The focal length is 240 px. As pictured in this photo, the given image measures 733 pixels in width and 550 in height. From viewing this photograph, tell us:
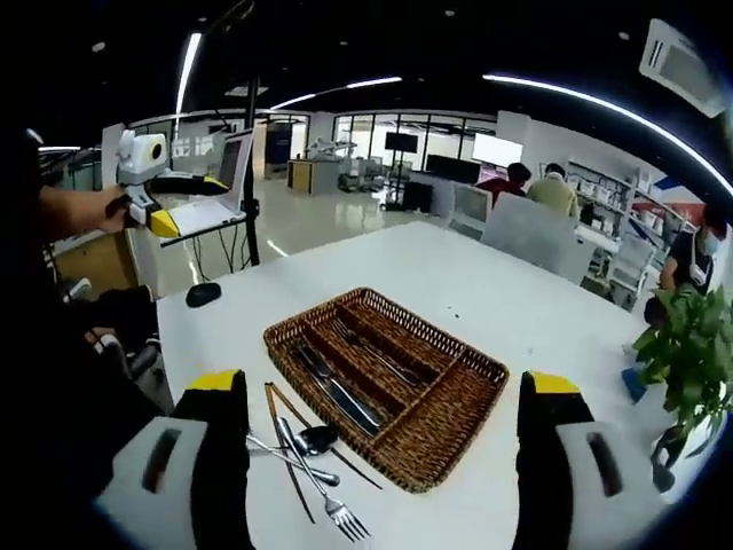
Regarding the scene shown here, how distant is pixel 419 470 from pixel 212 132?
20.782 ft

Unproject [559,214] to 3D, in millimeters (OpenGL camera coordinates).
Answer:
(847, 248, -894)

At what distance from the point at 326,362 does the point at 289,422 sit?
5.11 inches

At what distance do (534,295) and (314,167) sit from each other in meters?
4.887

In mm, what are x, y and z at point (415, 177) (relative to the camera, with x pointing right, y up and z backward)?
(710, 1814, -4594)

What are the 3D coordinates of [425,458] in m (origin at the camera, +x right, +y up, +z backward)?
(0.062, -0.258, -0.247)

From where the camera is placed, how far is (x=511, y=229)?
1.077 m

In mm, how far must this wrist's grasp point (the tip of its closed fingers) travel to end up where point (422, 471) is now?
239

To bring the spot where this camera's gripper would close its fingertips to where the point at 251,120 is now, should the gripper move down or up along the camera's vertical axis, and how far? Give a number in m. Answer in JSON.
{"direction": "up", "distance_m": 0.533}

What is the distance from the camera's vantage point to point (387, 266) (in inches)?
29.44

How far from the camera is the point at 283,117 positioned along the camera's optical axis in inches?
205.30

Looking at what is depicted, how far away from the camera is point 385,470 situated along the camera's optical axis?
0.215 m

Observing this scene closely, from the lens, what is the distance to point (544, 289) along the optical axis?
2.350ft

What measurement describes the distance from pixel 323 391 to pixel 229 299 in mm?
344

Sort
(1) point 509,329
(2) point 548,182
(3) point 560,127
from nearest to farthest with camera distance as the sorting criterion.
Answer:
1. (1) point 509,329
2. (2) point 548,182
3. (3) point 560,127

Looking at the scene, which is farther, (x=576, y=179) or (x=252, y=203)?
(x=576, y=179)

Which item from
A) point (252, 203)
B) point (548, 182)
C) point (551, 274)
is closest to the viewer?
point (252, 203)

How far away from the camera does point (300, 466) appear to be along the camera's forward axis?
0.723 feet

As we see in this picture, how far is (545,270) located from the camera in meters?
0.858

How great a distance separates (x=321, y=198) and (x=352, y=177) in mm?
1051

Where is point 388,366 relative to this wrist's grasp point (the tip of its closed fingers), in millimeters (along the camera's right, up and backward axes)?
(4, -115, -267)

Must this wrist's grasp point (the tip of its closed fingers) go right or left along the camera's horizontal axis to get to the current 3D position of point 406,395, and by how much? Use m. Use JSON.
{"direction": "right", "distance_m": 0.030}

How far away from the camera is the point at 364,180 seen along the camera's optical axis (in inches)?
214.60

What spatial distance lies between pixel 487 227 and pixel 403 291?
0.790m

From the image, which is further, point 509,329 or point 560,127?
point 560,127

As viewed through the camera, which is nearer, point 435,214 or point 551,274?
point 551,274

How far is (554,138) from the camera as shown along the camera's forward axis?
3.432 meters
